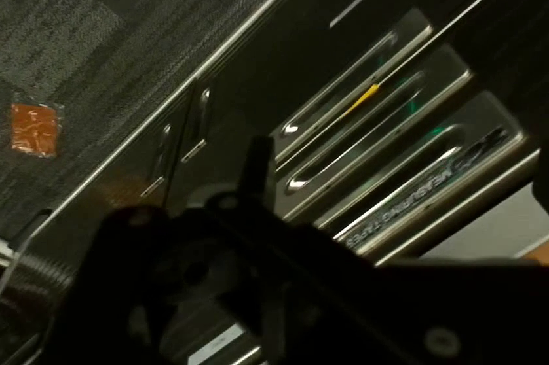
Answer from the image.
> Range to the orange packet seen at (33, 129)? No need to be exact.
The z-distance from the camera to the orange packet seen at (33, 129) is 128 centimeters.
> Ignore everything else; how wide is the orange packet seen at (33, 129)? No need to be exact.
Side to side, the width of the orange packet seen at (33, 129) is about 12 centimeters.
